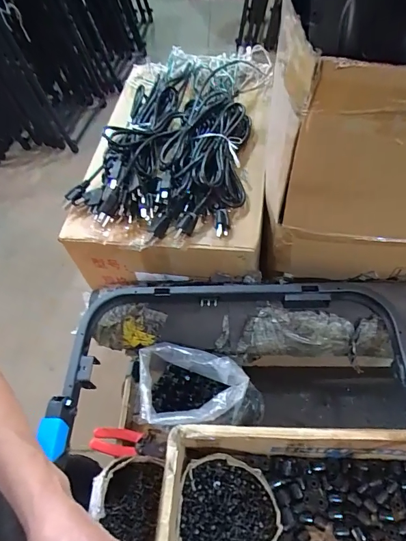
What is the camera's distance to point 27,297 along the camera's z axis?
1895mm

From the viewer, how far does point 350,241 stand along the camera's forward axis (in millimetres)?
596

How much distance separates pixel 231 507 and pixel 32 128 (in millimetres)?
2325

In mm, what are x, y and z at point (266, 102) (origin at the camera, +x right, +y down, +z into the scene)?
(140, -369, 843)

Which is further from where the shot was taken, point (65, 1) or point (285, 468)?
point (65, 1)

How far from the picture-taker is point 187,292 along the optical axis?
0.625 meters

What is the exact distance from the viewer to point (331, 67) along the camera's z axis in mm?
391

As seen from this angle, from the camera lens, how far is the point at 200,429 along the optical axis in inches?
21.55

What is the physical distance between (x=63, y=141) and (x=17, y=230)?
61.4cm

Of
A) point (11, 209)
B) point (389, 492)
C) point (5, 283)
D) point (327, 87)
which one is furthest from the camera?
point (11, 209)

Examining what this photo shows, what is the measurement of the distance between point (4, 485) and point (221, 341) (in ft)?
1.192

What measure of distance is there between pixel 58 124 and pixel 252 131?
178.4cm

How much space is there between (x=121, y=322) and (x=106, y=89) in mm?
2361

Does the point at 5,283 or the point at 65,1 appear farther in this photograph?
the point at 65,1

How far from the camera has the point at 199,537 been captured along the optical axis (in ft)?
1.853

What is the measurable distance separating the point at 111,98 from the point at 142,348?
2.369 meters

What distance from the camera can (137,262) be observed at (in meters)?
0.672

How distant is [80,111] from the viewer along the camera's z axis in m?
2.633

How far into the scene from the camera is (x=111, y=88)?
258.1 centimetres

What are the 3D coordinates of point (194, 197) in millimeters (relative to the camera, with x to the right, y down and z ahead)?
(-15, -130, 682)

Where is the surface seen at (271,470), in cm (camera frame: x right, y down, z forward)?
(11.6, 33.9, 65.0)

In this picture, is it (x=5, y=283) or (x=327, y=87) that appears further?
(x=5, y=283)

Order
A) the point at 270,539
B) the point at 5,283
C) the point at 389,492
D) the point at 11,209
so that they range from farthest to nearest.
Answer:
the point at 11,209
the point at 5,283
the point at 389,492
the point at 270,539
